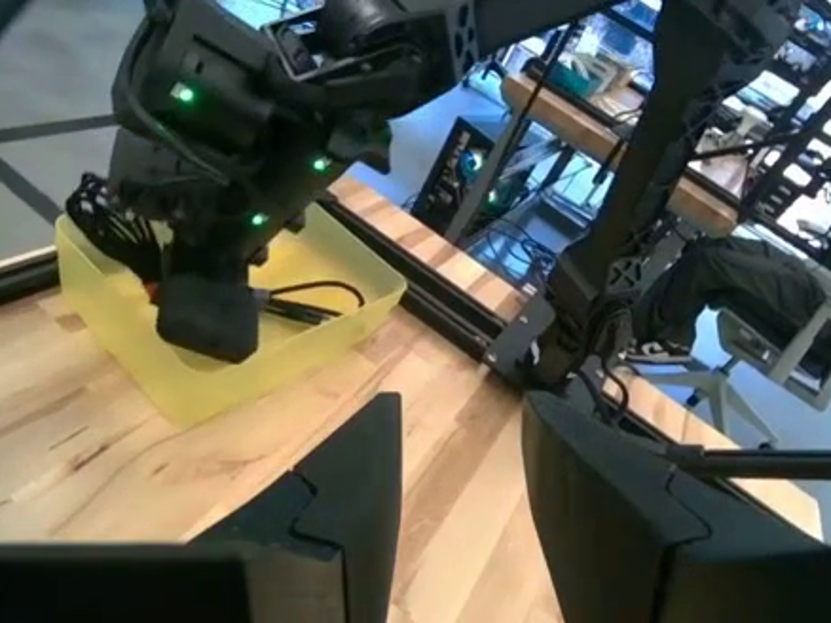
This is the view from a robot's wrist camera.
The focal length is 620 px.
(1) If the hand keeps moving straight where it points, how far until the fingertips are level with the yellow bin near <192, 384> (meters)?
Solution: 0.288
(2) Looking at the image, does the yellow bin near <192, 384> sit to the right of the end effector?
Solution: No.
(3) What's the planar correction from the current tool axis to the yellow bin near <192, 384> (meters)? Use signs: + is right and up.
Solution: (-0.162, -0.134)
